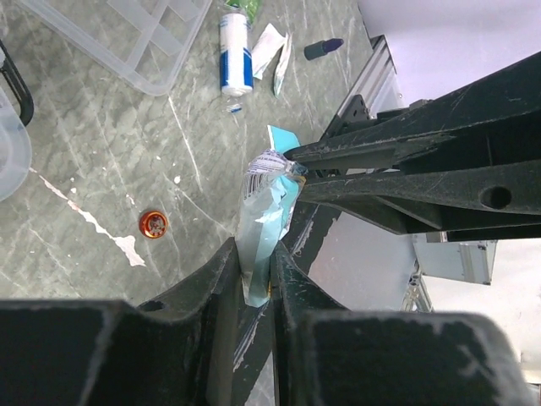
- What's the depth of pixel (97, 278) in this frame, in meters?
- Approximately 0.278 m.
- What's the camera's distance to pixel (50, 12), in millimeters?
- The depth is 249 mm.
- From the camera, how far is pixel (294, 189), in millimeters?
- 131 mm or so.
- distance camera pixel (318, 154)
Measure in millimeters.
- Roughly 141 mm.
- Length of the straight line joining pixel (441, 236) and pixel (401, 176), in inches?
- Roughly 2.6 in in a straight line.
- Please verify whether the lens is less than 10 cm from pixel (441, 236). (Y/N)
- N
